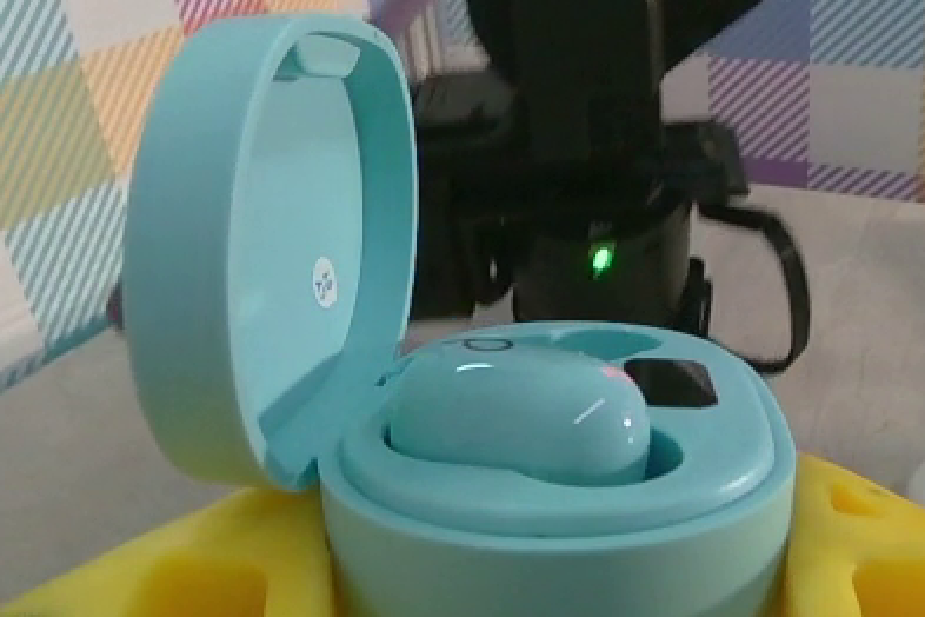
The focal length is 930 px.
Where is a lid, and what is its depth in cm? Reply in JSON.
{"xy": [274, 182], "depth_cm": 8.5}
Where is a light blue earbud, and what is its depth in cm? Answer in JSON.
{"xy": [551, 415], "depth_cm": 6.7}
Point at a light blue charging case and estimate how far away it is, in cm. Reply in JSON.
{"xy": [530, 604], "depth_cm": 5.9}
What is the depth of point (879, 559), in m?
0.068
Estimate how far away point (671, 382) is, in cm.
8.5
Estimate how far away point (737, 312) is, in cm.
56.0
